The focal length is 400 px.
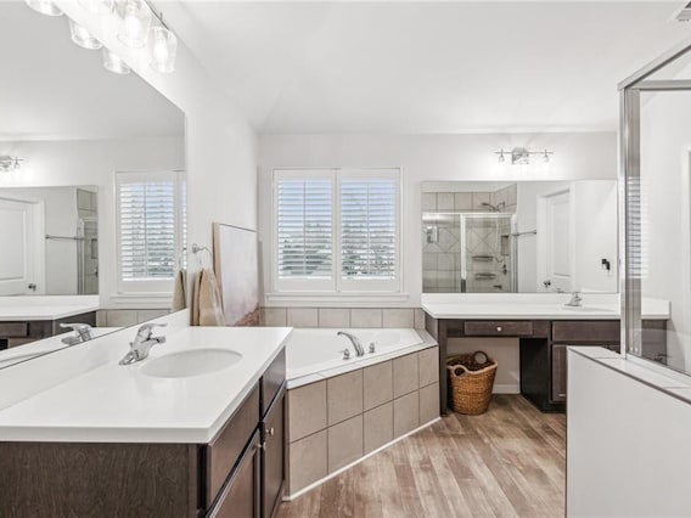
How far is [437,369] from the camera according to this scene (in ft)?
9.59

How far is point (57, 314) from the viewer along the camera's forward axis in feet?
3.92

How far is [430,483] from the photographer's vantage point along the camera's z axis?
6.98 ft

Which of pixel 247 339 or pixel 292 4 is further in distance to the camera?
pixel 292 4

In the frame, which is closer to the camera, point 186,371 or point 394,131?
point 186,371

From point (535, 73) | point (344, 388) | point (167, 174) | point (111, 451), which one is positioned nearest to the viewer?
point (111, 451)

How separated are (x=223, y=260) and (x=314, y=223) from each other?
116 cm

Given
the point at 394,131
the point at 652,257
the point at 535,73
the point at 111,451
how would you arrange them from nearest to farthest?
the point at 111,451, the point at 652,257, the point at 535,73, the point at 394,131

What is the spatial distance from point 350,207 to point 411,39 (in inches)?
55.9

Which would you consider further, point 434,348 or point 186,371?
point 434,348

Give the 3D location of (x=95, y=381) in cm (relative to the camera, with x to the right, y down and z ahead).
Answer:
(-74, 36, 117)

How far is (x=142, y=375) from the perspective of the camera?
1.25 meters

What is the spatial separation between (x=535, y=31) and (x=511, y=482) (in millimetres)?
2549

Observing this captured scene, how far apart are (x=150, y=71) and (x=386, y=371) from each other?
2064 millimetres

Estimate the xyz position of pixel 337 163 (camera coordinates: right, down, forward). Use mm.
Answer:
(-70, -836, 3501)

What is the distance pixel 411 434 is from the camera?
2.68m

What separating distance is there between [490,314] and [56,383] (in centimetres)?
266

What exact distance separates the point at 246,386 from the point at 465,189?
286cm

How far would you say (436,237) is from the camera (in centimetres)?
347

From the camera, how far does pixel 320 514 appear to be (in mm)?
1868

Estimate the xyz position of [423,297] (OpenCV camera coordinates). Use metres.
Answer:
(0.68, 0.33, 3.50)

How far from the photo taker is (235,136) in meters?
2.85

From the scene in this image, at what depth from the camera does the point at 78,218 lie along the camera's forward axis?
1.31 meters
